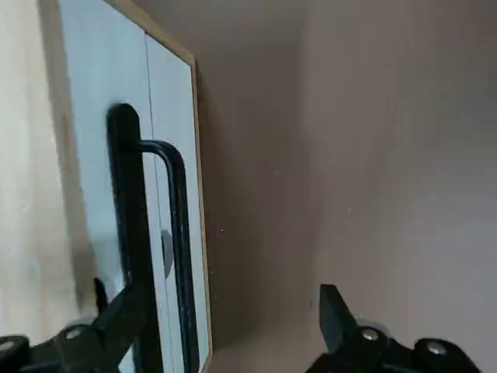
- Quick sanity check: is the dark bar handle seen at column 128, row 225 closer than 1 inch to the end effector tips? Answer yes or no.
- No
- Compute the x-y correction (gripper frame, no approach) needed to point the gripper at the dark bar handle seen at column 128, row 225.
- 5.6 cm to the left and 3.2 cm up
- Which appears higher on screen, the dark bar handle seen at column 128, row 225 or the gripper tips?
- The dark bar handle seen at column 128, row 225
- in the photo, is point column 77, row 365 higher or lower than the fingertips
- Lower
